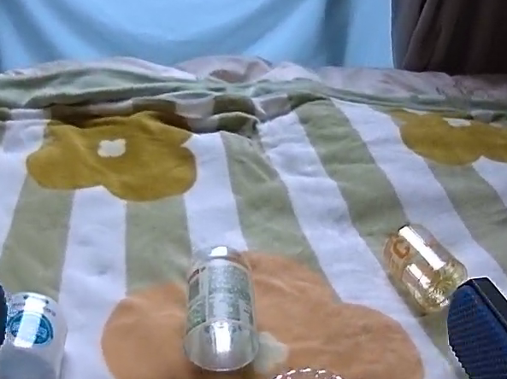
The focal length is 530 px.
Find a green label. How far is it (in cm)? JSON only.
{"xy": [221, 310], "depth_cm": 40.8}
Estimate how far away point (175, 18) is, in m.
1.282
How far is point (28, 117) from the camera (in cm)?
80.0
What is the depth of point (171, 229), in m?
0.600
